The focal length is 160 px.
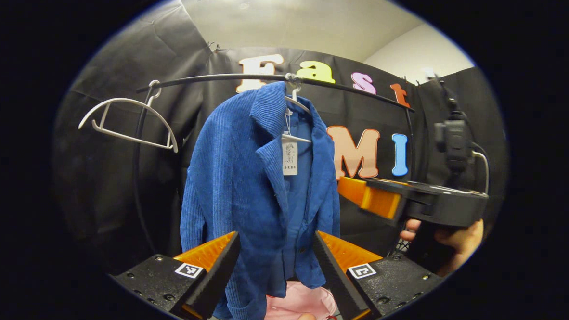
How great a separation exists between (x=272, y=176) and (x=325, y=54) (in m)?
1.097

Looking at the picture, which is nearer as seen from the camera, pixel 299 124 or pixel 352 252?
pixel 352 252

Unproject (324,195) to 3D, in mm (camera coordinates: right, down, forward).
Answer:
(96, 95, 352)

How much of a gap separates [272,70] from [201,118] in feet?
1.568

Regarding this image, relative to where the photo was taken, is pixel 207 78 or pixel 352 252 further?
pixel 207 78

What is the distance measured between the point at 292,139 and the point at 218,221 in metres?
0.236

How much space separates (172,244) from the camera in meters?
0.442

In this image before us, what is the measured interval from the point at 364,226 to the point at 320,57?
3.990ft

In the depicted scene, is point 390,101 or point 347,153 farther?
point 347,153

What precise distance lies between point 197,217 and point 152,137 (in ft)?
1.467

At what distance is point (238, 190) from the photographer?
0.604 feet

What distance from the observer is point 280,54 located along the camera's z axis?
0.746m

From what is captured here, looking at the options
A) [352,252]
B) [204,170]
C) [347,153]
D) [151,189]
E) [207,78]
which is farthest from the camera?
[347,153]

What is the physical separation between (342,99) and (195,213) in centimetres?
87.1

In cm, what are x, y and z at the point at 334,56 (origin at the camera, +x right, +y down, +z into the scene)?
(36.3, -83.2, 80.5)

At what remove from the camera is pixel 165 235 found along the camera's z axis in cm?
42.6

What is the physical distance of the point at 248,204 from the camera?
20.0 cm

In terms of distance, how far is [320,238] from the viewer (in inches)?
4.93

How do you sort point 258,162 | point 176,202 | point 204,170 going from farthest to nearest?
point 176,202 → point 258,162 → point 204,170

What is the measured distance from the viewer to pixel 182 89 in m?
0.514

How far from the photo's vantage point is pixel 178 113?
20.50 inches

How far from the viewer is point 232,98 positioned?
0.189 metres

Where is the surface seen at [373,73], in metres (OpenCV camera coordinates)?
(0.678, -0.740, 0.843)
